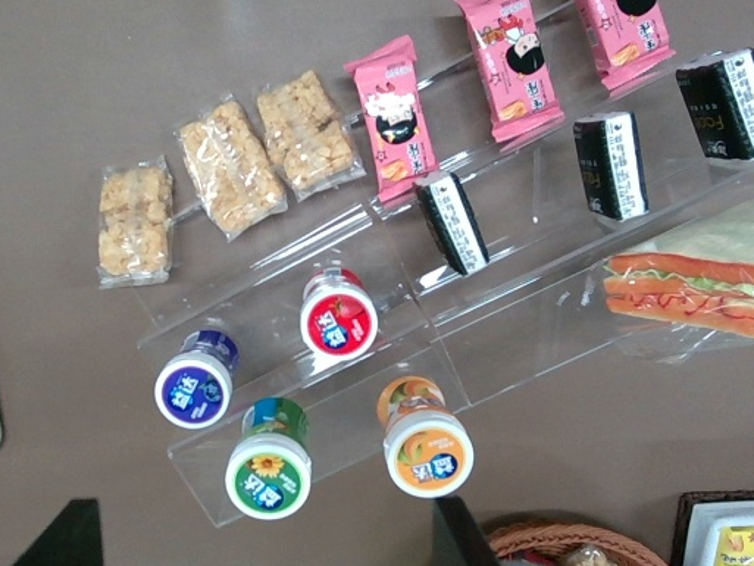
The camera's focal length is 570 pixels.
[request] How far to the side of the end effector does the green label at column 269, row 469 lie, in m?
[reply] 0.016 m to the left
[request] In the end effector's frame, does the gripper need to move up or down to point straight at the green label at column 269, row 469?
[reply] down
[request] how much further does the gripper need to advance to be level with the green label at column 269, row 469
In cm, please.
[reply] 19.7 cm
